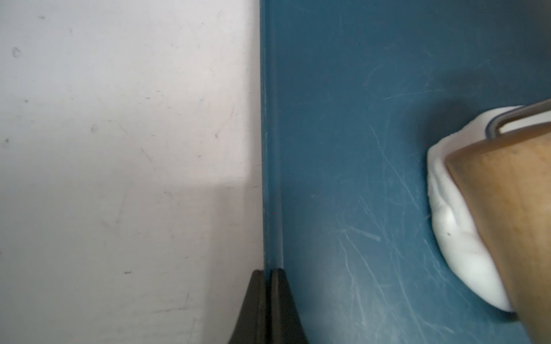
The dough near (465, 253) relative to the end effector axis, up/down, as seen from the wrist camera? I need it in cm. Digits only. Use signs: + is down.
-1.4

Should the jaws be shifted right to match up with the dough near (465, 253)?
yes

